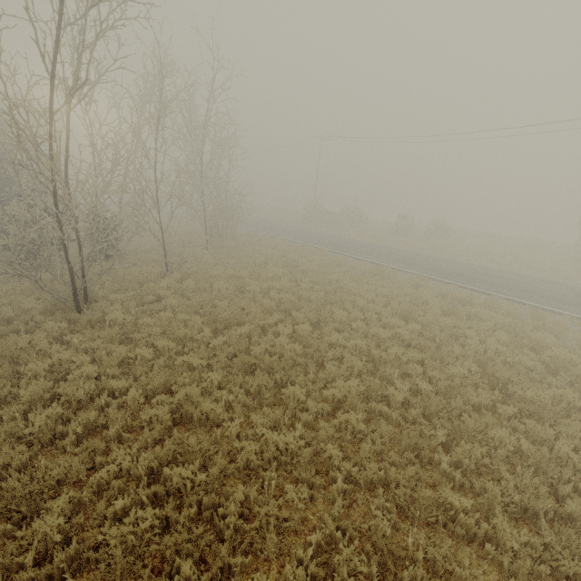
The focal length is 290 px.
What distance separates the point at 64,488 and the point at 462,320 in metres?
13.0

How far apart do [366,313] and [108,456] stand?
8.92 m

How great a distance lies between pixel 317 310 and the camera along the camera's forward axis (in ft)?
38.9

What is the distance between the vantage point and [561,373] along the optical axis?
841 cm

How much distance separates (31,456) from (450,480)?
762 centimetres

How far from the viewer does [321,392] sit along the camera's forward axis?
726 cm

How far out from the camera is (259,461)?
5184 mm

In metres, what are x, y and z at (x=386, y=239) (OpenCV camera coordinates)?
(10.15, -5.44, 30.80)

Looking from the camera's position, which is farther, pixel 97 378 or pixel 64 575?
pixel 97 378

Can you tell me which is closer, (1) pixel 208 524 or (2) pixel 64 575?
(2) pixel 64 575

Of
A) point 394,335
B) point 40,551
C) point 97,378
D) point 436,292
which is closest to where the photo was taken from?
point 40,551

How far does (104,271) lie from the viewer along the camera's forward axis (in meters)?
11.3

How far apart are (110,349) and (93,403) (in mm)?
1997

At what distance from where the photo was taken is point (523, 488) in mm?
4859

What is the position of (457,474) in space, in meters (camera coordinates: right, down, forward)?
(2.94, 3.25, 5.13)

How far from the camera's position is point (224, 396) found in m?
6.65

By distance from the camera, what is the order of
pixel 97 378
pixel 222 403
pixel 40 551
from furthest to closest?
pixel 97 378 → pixel 222 403 → pixel 40 551

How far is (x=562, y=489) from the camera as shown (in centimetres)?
496

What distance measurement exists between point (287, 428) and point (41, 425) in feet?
14.9

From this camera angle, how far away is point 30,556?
3.65m

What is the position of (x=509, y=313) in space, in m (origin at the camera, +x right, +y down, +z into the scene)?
(9.68, 1.02, 12.83)

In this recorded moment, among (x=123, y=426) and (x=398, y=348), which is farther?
(x=398, y=348)
